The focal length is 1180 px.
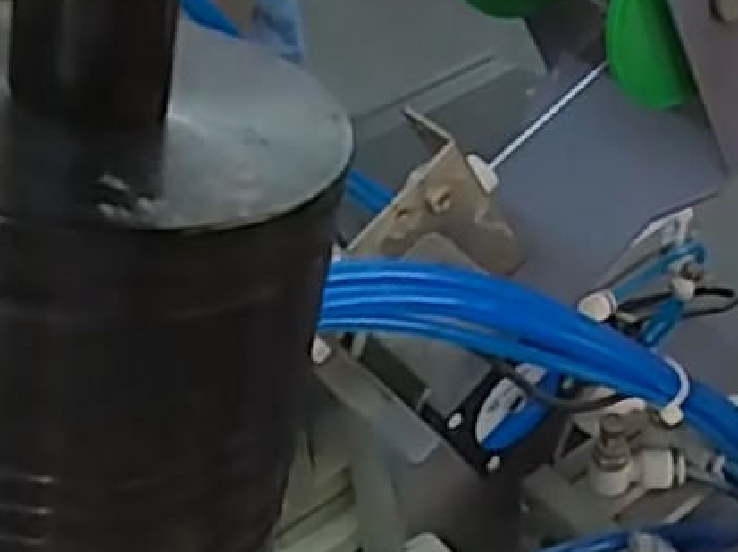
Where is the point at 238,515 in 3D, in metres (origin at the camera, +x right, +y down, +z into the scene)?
(-0.012, 0.022, 0.108)

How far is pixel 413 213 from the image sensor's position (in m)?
0.33

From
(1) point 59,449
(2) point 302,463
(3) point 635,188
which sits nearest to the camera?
(1) point 59,449

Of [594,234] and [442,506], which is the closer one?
[594,234]

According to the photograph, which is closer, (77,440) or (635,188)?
(77,440)

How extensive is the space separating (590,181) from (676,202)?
0.03 metres

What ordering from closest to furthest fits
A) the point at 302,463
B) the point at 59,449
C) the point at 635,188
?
the point at 59,449
the point at 635,188
the point at 302,463

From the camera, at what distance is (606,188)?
1.219ft

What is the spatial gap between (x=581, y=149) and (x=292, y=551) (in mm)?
183

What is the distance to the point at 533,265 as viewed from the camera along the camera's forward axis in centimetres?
37.6

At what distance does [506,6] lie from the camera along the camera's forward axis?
0.36 m

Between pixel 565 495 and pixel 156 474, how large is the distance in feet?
1.00

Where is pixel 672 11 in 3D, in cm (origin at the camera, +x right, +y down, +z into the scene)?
(7.9, -6.9, 29.9)

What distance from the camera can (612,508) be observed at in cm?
38.8

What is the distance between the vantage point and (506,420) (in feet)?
1.06

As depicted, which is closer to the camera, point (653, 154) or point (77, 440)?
point (77, 440)

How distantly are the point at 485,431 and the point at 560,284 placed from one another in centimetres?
6.9

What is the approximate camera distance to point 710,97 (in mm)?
326

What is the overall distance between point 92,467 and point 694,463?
31.6cm

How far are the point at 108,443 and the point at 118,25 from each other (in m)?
0.04

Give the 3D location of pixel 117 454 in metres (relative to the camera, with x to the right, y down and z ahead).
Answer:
(-0.021, 0.015, 0.101)

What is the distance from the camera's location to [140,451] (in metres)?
0.10

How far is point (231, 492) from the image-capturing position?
0.353 ft
